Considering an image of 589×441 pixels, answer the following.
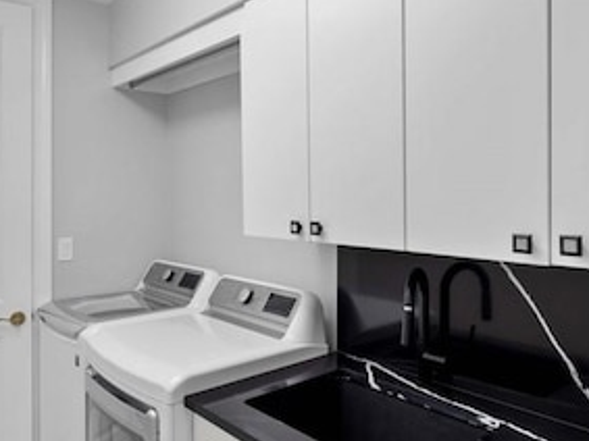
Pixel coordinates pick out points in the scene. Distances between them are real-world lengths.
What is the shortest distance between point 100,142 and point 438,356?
1907mm

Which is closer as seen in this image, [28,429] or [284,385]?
[284,385]

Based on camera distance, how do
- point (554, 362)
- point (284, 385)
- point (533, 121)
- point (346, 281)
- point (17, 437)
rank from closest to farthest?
point (533, 121)
point (554, 362)
point (284, 385)
point (346, 281)
point (17, 437)

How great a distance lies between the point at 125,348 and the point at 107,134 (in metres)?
1.30

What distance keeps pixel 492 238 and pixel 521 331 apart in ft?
1.41

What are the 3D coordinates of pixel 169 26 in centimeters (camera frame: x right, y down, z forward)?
(-49, -76, 217)

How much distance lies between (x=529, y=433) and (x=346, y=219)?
665mm

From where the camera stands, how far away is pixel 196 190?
2.71 m

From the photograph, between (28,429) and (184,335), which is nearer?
(184,335)

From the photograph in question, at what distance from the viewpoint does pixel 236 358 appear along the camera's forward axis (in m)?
1.68

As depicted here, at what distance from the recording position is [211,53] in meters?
2.13

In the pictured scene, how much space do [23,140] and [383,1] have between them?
1846 millimetres

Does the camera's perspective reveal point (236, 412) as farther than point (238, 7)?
No

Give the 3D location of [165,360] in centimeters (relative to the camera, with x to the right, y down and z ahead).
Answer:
(-38, 41, 167)

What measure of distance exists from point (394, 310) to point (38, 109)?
71.6 inches

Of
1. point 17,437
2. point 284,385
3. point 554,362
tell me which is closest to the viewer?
point 554,362

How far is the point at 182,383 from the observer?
4.95 feet

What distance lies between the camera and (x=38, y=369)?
2522 mm

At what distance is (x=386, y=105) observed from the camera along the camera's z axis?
4.35ft

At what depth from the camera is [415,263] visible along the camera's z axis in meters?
1.70

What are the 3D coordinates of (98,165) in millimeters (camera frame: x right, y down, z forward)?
(-944, -270, 2711)

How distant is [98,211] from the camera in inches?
107

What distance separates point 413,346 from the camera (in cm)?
168
